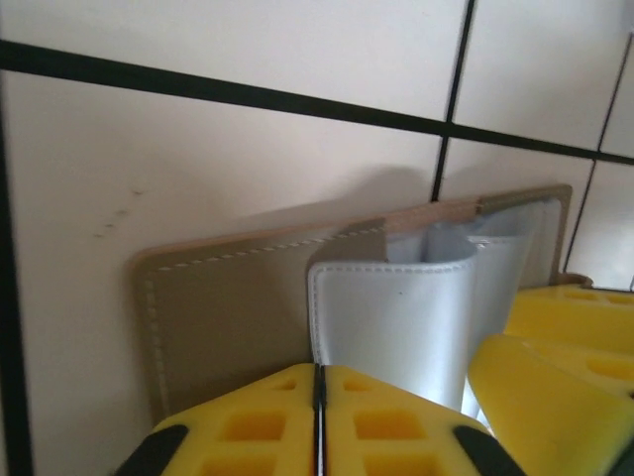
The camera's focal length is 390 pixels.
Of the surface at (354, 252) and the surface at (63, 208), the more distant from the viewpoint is the surface at (354, 252).
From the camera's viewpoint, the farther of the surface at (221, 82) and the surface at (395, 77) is the surface at (395, 77).
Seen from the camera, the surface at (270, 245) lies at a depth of 8.3 cm.
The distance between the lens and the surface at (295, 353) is 9.3 cm.
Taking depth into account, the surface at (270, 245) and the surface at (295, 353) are 2.8 cm apart.
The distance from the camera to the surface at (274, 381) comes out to 8.0 cm.
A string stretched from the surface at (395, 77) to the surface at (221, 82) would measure 4.4 cm.
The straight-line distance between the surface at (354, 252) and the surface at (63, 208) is 5.9 cm.
